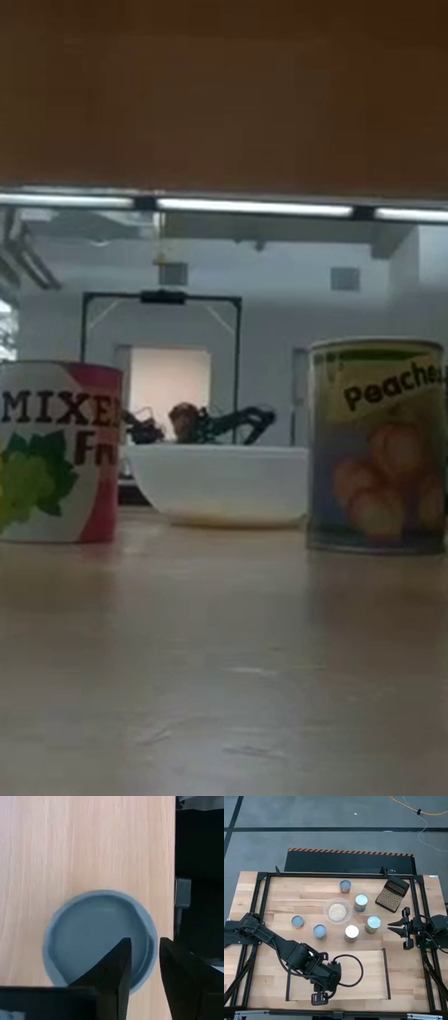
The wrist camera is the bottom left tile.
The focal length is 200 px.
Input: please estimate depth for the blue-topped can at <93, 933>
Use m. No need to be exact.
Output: 0.13 m.
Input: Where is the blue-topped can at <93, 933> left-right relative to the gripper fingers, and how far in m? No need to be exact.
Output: 0.03 m left.
